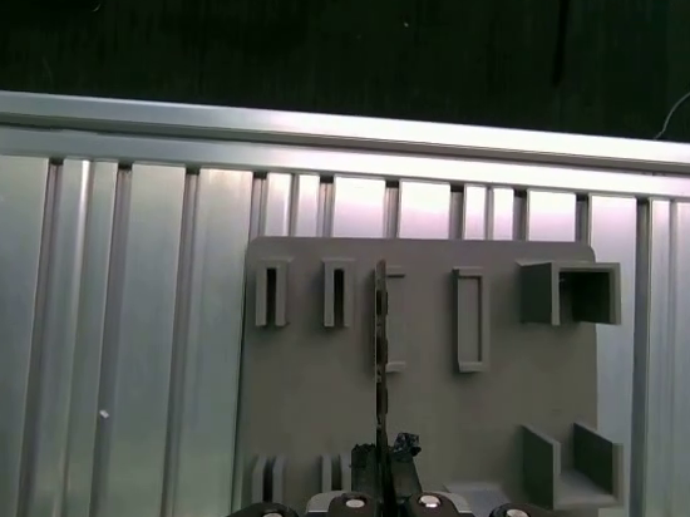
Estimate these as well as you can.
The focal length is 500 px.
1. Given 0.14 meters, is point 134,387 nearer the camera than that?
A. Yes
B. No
B
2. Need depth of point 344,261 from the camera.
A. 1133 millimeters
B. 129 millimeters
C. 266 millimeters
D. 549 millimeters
C
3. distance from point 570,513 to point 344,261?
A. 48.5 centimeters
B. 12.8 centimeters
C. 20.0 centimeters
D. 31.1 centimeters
C
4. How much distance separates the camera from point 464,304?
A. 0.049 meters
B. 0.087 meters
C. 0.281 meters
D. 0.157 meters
C
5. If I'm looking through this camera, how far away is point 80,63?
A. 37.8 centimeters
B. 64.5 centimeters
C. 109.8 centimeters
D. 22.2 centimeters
C
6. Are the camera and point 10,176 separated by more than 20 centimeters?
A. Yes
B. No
A
